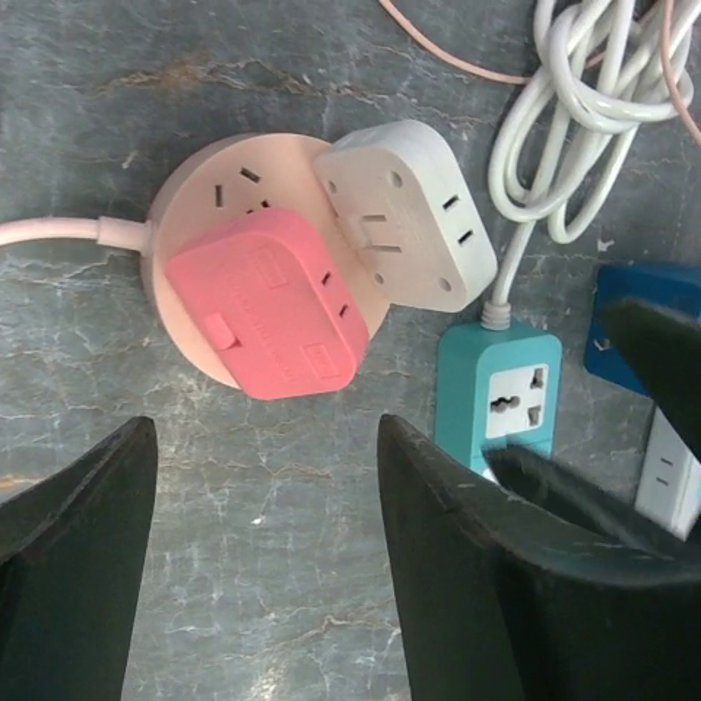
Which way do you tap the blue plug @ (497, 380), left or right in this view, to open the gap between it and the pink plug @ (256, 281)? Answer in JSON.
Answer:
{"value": "right"}
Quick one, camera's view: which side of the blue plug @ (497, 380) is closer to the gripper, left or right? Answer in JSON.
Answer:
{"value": "left"}
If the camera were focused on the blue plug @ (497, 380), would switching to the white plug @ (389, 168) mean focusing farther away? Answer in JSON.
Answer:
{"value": "no"}
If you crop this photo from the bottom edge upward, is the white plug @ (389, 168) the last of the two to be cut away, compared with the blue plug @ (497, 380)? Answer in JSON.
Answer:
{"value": "yes"}
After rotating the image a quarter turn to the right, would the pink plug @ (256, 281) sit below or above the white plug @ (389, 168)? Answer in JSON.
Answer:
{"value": "above"}
